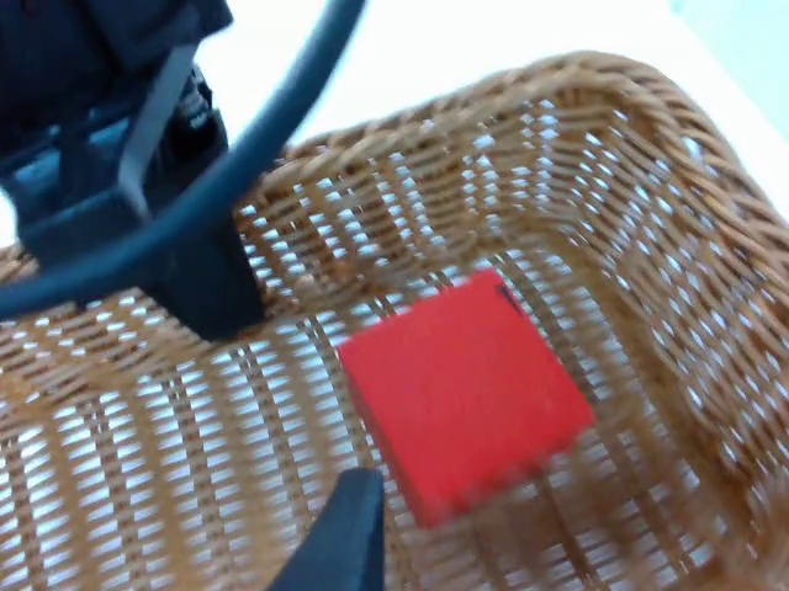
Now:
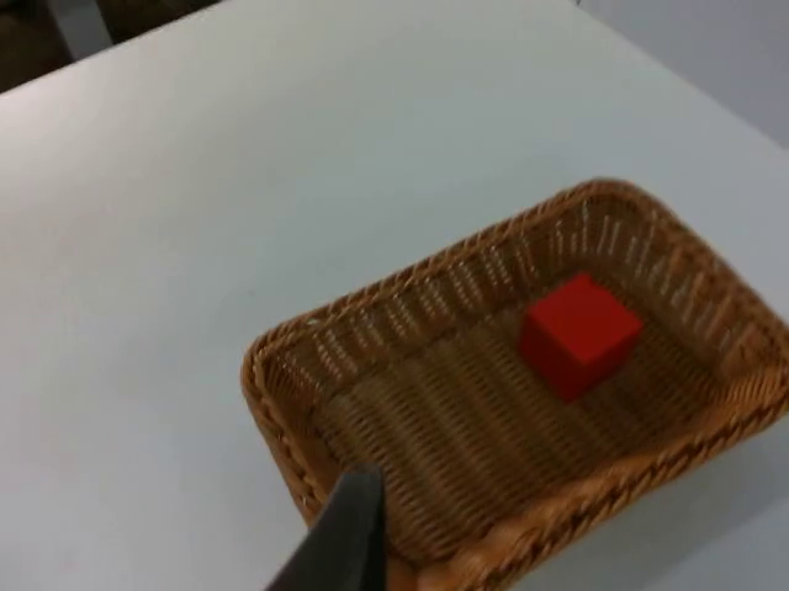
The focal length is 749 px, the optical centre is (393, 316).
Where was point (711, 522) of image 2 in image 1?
out of view
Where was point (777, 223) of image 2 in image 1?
out of view
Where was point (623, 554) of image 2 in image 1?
out of view
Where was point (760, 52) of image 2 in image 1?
out of view
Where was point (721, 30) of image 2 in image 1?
out of view
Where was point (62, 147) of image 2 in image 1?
hidden
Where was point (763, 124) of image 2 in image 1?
out of view
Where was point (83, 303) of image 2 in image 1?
hidden
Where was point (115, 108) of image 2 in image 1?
hidden
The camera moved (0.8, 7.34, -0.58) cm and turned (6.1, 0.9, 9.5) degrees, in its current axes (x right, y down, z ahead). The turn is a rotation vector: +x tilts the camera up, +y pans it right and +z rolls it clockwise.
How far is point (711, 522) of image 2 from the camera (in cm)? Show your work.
In image 1: out of view, so can't triangulate
Depth ≈ 43.5 cm
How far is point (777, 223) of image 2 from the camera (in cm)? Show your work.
In image 1: out of view, so can't triangulate
Depth ≈ 55.3 cm
